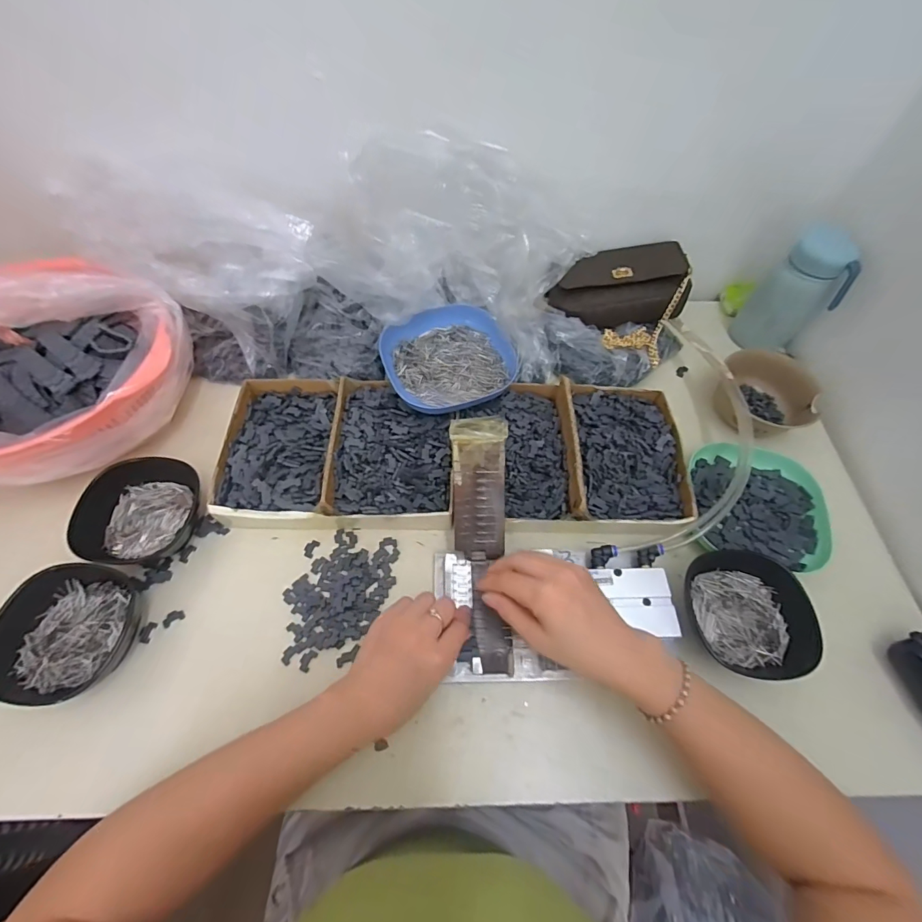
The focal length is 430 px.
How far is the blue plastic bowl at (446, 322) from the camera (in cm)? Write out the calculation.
Endpoints: (387, 380), (511, 340)
Actual size ≈ 14.9 cm
Size in the image = √((511 − 387)² + (380 − 340)²) = 130 px
Distance = focal length × actual size / size in the image = 430 × 14.9 / 130 = 49.3 cm
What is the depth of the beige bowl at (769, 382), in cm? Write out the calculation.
Endpoints: (714, 393), (820, 393)
Actual size ≈ 12.4 cm
Size in the image = 820 − 714 = 106 px
Distance = focal length × actual size / size in the image = 430 × 12.4 / 106 = 50.3 cm
